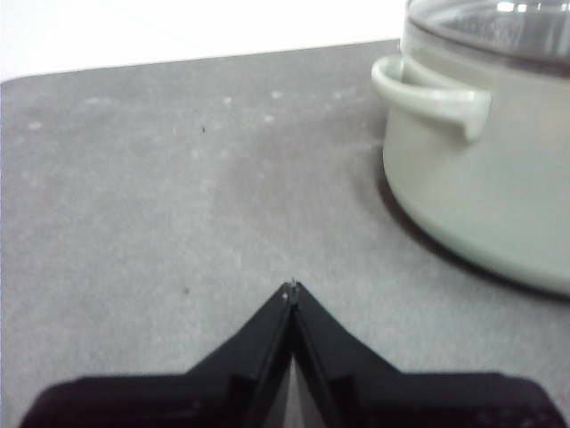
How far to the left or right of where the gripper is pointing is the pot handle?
Right by 7.0cm

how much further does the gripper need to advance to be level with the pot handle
9.8cm

